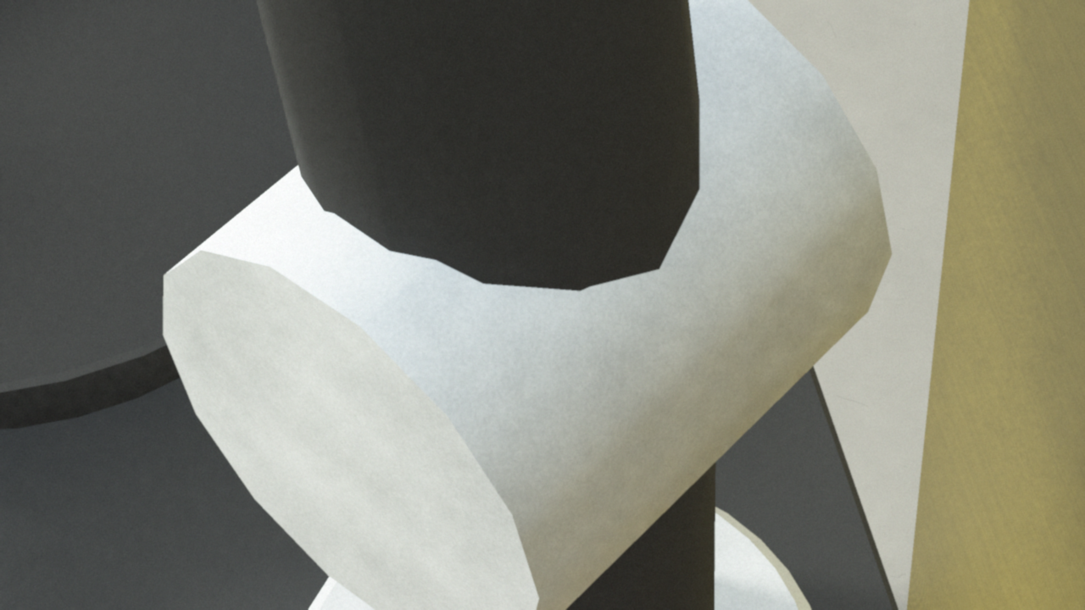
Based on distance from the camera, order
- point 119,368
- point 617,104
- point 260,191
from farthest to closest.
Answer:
1. point 260,191
2. point 119,368
3. point 617,104

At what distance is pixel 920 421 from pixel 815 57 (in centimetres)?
34.5

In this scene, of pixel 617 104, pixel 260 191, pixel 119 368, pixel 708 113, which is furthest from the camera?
pixel 260 191

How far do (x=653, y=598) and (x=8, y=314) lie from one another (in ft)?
0.883

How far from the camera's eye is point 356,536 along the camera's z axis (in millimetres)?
553

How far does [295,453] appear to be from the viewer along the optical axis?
21.60 inches

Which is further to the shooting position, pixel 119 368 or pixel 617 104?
pixel 119 368

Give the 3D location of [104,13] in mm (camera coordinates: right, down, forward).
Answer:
(-135, -90, 864)

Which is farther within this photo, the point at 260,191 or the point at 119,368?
the point at 260,191

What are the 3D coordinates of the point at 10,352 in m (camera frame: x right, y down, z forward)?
(-0.148, 0.013, 0.779)

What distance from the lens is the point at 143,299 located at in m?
0.789

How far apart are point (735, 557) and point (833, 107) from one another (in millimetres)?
177

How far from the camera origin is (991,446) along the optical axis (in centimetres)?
143.3

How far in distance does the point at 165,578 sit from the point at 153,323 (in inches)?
3.31

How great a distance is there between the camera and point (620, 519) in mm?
523

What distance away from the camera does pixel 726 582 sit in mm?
682

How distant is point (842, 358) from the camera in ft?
6.211

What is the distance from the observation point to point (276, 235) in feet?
1.680

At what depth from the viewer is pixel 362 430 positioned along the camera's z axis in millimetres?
520

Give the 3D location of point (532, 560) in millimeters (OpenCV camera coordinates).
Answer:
(-2, 46, 507)

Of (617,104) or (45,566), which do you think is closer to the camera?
(617,104)

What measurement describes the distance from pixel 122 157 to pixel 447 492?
0.341 m

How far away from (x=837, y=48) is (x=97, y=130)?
51.38 inches
